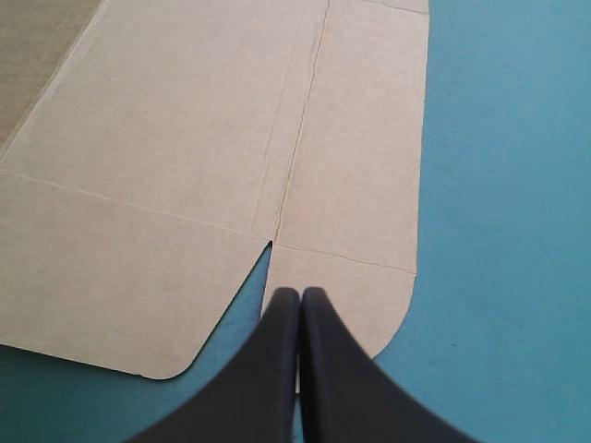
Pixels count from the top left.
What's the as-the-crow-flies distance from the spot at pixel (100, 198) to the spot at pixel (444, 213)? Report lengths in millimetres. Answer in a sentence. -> As the crow flies, the spot at pixel (100, 198) to the spot at pixel (444, 213) is 243 mm.
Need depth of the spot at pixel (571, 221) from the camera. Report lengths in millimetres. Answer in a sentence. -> The range from the camera to the spot at pixel (571, 221) is 346 mm.
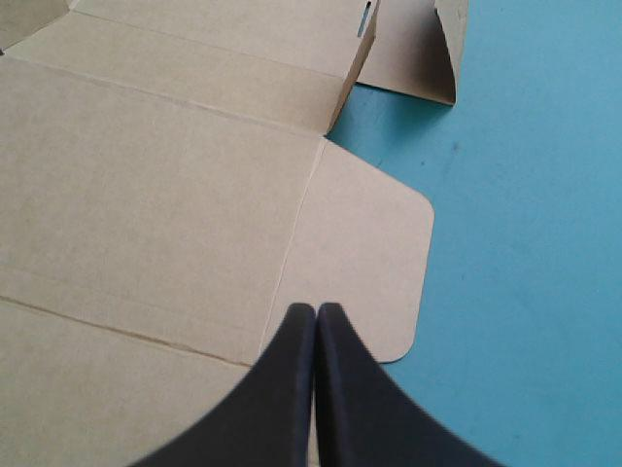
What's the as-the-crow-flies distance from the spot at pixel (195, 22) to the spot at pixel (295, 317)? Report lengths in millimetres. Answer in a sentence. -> As the crow flies, the spot at pixel (195, 22) to the spot at pixel (295, 317) is 433 mm.
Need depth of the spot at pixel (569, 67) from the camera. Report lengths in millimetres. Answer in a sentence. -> The range from the camera to the spot at pixel (569, 67) is 486 mm.
